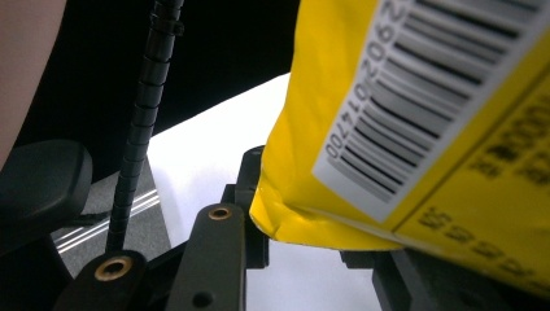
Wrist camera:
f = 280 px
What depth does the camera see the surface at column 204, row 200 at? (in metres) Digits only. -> 0.253
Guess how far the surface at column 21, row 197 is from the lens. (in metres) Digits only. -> 0.179
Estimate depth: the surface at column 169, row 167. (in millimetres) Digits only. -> 291
